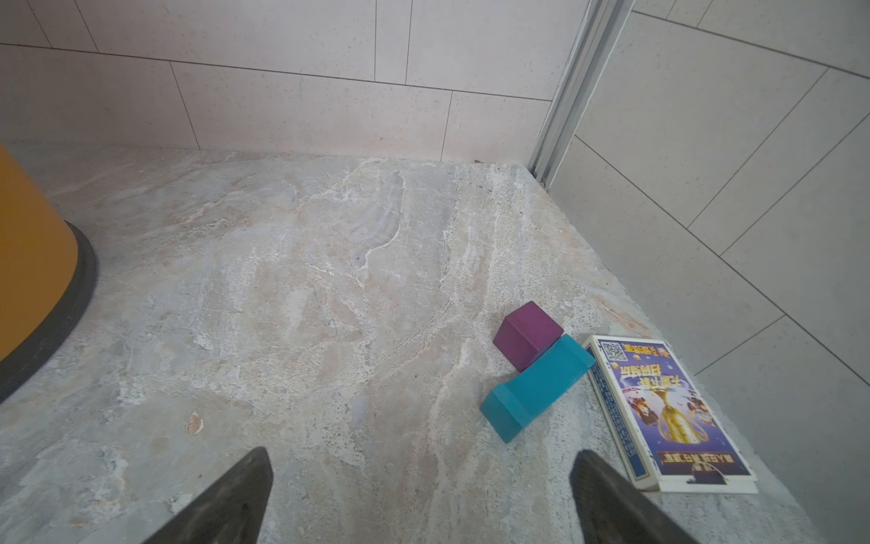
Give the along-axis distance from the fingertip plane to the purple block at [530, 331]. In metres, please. 0.111 metres.
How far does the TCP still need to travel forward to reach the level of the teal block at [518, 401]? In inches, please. 2.8 inches.
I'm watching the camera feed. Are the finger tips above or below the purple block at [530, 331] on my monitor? Below.
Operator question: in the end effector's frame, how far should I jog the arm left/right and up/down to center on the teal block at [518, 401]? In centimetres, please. Right 5.5 centimetres / down 5.1 centimetres.
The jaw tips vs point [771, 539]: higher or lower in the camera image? Higher.
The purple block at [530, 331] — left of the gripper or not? No.
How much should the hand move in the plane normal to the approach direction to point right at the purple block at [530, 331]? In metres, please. Right 0.072 metres / down 0.031 metres.
